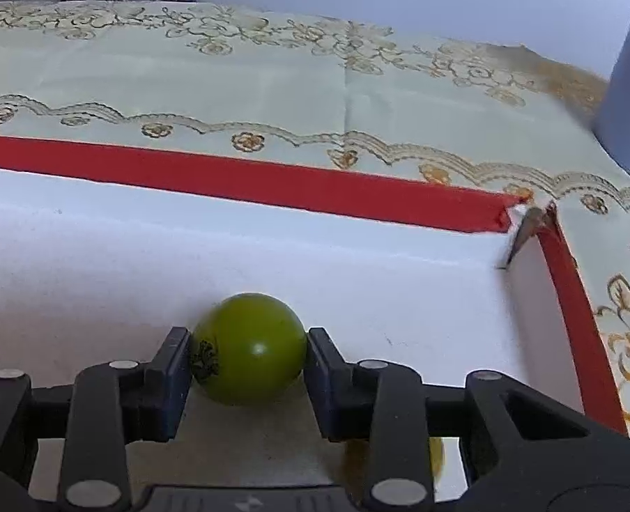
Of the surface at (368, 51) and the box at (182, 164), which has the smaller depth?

the box at (182, 164)

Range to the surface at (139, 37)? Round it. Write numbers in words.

fifteen inches

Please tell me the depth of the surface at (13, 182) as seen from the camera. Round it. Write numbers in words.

eight inches

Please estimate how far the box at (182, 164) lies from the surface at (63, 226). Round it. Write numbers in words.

two inches

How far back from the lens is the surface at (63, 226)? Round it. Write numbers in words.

eight inches

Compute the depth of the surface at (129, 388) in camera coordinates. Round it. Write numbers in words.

four inches

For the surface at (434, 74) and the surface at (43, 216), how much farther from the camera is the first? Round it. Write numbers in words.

seven inches

